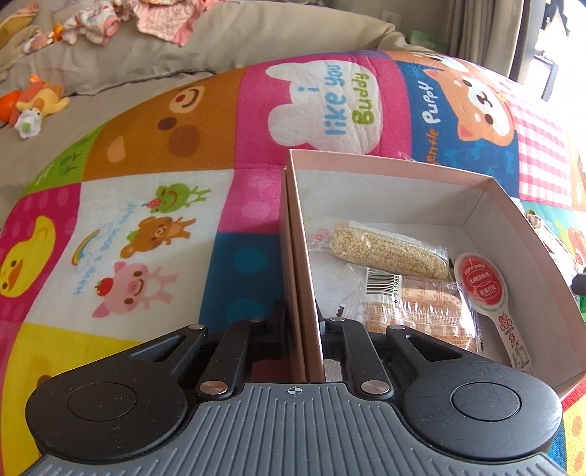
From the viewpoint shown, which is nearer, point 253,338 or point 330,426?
point 330,426

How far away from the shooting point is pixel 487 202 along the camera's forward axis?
0.640 feet

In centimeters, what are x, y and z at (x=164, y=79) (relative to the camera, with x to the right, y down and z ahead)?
(-44.0, -55.2, 73.2)

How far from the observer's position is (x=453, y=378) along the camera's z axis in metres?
0.06

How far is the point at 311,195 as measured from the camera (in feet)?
0.65

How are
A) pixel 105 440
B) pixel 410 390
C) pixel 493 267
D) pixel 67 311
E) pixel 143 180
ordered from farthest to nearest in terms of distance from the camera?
pixel 143 180 → pixel 493 267 → pixel 67 311 → pixel 410 390 → pixel 105 440

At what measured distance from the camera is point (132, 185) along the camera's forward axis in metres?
0.26

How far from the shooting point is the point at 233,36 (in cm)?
69.0

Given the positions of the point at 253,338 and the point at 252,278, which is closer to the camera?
the point at 253,338

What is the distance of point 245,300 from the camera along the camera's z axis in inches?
6.79

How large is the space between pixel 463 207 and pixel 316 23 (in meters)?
0.82

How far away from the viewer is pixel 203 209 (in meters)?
0.23

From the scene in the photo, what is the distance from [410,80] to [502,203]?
20.5cm

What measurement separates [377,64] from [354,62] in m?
0.03

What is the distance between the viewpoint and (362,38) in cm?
69.5

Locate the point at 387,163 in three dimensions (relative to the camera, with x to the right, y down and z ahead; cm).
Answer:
(6.9, -5.8, 18.8)

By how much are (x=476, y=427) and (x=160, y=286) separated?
192mm

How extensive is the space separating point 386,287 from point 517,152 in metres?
0.35

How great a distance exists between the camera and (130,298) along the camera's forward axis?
167mm

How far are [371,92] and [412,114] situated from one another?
0.182 feet

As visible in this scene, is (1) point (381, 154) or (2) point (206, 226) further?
(1) point (381, 154)

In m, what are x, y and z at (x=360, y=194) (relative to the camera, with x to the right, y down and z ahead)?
(0.051, -0.037, 0.202)

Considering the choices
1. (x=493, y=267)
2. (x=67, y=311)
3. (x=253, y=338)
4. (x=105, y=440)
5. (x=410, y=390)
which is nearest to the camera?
(x=105, y=440)
